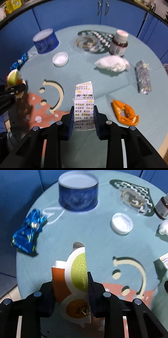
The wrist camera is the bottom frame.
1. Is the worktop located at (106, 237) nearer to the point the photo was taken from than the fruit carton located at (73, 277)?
no
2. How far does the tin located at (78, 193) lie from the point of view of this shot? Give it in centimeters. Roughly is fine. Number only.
14
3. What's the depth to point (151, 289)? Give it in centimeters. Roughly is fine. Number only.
14
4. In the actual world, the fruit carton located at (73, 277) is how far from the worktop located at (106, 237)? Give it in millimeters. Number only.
104
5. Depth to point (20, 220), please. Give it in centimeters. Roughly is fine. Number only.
28
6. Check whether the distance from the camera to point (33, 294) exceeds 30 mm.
yes
